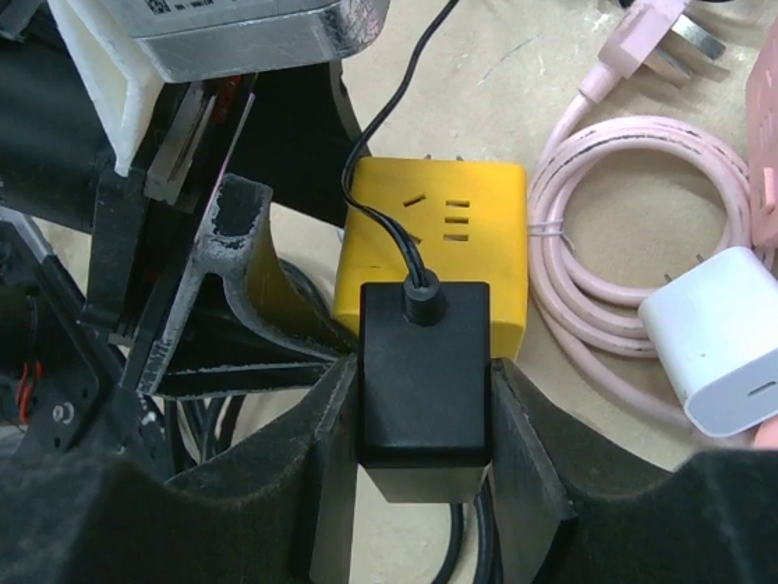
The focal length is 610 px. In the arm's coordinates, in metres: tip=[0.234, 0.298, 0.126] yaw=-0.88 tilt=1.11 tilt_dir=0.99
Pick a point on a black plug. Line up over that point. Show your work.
Black plug: at (421, 361)
Going straight down, the gripper lands at: (427, 364)
Offset right in the image ≈ 0.003 m
Offset up in the image ≈ 0.000 m
Image right, in the arm's axes = (cos(yaw), sin(yaw)) = (cos(-0.88), sin(-0.88)) = (0.637, -0.771)
Image up, in the arm's axes = (-sin(yaw), cos(yaw)) = (0.771, 0.637)
Move = offset right · image right + offset up · image up = 0.003 · (0.637, -0.771) + 0.000 · (0.771, 0.637) = (0.002, -0.002) m
New position = tip + move = (0.234, 0.298) + (0.002, -0.002) = (0.236, 0.296) m
Distance to move = √(0.002² + (-0.002)²) = 0.003 m
Lined up to begin with (within 0.02 m)? 0.003 < 0.02, so yes
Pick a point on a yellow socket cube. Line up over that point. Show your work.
Yellow socket cube: at (466, 213)
Going straight down, the gripper lands at: (427, 364)
Offset right in the image ≈ -0.010 m (measured parallel to the ground, though from here the point appears right of the landing spot)
Offset up in the image ≈ 0.050 m
Image right, in the arm's axes = (cos(yaw), sin(yaw)) = (cos(-0.88), sin(-0.88)) = (0.637, -0.771)
Image up, in the arm's axes = (-sin(yaw), cos(yaw)) = (0.771, 0.637)
Move = offset right · image right + offset up · image up = -0.010 · (0.637, -0.771) + 0.050 · (0.771, 0.637) = (0.032, 0.040) m
New position = tip + move = (0.234, 0.298) + (0.032, 0.040) = (0.266, 0.338) m
Distance to move = √(0.032² + 0.040²) = 0.051 m
Lined up to begin with (within 0.02 m)? 0.051 ≥ 0.02, so no
